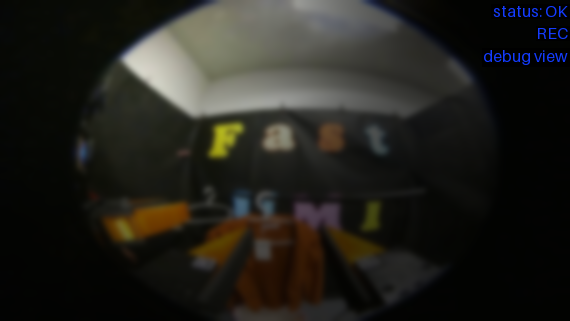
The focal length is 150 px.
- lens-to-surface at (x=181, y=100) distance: 121.4 cm
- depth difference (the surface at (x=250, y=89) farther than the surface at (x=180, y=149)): 66.4 cm
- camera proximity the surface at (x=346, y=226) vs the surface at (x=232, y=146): The surface at (x=346, y=226)
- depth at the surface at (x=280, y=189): 87.4 cm
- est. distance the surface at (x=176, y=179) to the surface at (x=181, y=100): 118.7 cm
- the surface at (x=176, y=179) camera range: 83.5 cm
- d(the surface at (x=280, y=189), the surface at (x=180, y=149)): 87.1 cm
